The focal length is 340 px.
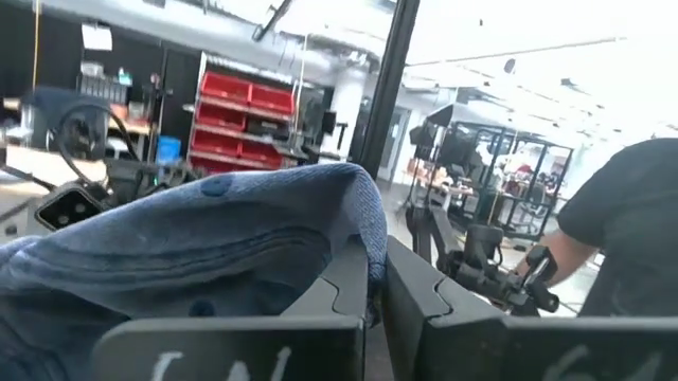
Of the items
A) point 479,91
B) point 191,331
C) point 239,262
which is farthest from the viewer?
point 479,91

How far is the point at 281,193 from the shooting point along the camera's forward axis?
0.382 ft

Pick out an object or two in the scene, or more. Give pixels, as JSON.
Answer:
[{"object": "person", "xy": [626, 233]}]

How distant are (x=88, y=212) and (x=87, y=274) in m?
0.319

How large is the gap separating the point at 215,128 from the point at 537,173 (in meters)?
4.336

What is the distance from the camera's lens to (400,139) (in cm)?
531.6

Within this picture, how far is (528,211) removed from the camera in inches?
186.17

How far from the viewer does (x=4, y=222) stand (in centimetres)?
227.0

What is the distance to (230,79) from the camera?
438.7cm

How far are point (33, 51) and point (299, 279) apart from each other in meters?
5.388

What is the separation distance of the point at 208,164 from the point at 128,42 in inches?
71.25

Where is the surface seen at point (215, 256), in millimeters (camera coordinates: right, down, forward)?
(-46, 23, 123)

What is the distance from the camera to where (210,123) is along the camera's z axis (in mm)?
4390

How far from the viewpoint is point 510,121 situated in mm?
4798

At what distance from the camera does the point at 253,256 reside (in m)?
0.125

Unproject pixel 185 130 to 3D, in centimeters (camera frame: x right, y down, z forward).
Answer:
(-200.7, -81.3, 439.9)

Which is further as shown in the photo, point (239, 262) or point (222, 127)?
point (222, 127)

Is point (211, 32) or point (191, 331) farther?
point (211, 32)
